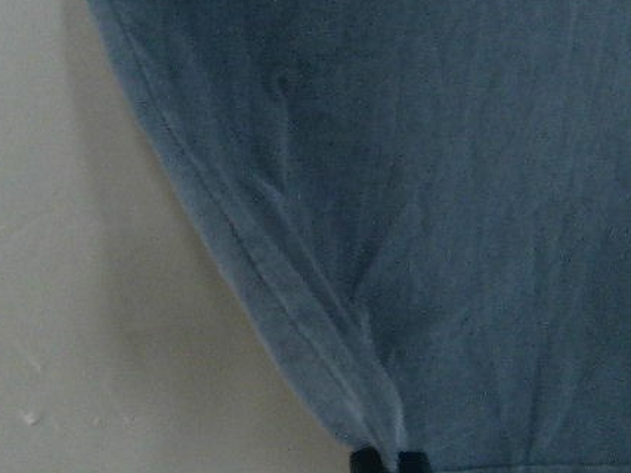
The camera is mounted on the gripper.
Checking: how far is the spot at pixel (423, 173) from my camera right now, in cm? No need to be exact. 24
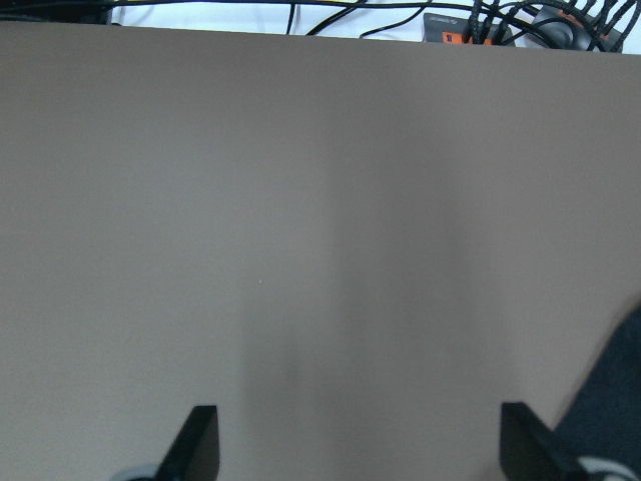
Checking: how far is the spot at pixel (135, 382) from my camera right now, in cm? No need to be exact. 27
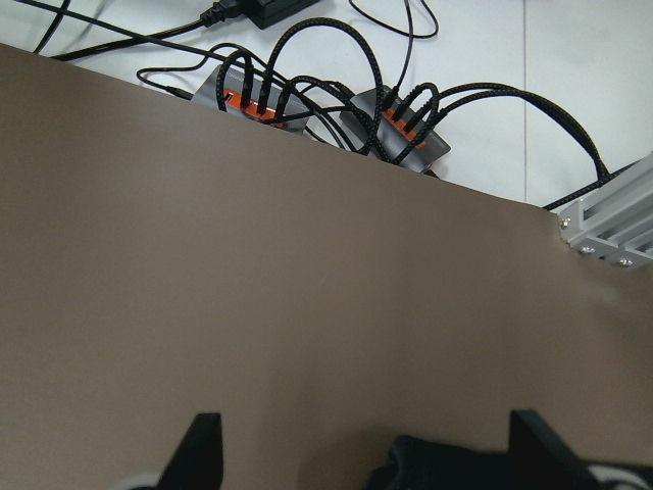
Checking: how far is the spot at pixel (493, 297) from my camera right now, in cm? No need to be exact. 33
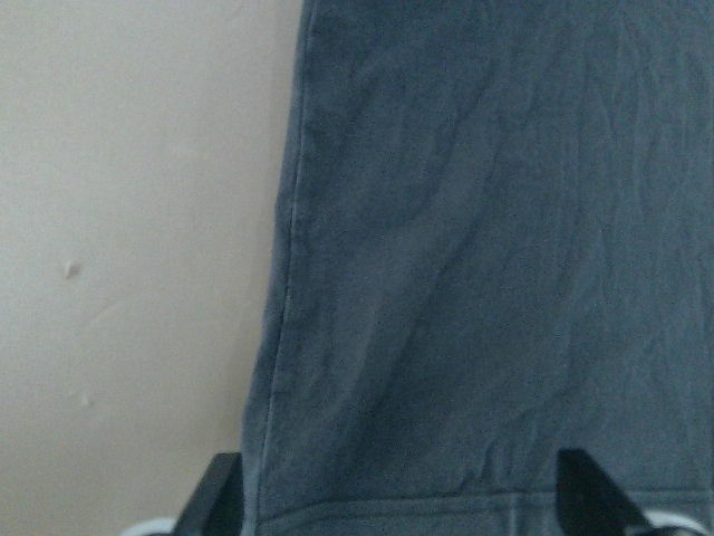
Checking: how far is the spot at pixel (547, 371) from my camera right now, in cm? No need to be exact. 24
